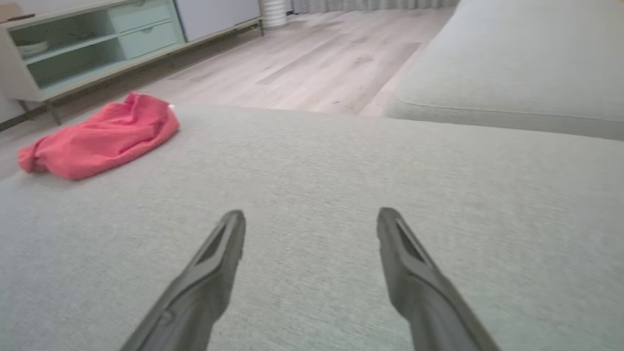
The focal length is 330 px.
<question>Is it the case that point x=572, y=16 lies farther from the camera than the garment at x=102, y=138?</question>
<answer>Yes.</answer>
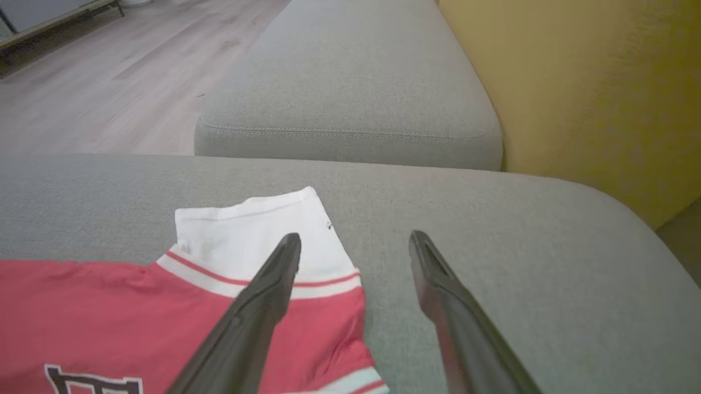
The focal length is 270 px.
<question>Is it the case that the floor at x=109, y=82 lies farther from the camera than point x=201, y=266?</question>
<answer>Yes.</answer>
